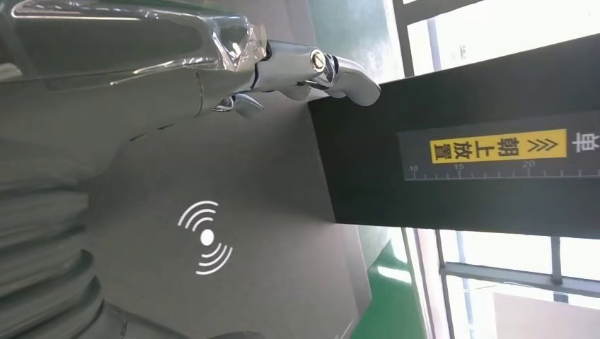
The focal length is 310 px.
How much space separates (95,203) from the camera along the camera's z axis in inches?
5.90

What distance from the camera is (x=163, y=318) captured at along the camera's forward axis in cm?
18.1
